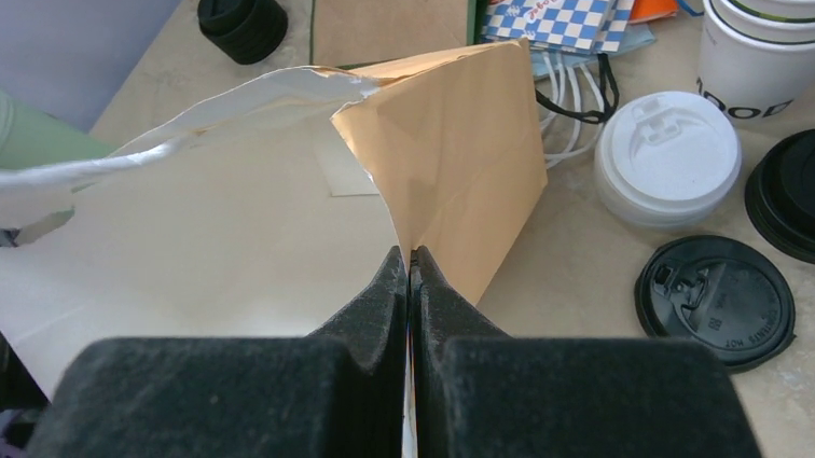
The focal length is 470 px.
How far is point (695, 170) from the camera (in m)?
0.30
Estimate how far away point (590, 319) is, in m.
0.34
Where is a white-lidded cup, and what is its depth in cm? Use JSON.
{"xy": [667, 156], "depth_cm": 31.2}
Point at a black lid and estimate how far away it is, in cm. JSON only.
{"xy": [716, 302], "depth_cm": 29.8}
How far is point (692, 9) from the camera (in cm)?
38.1
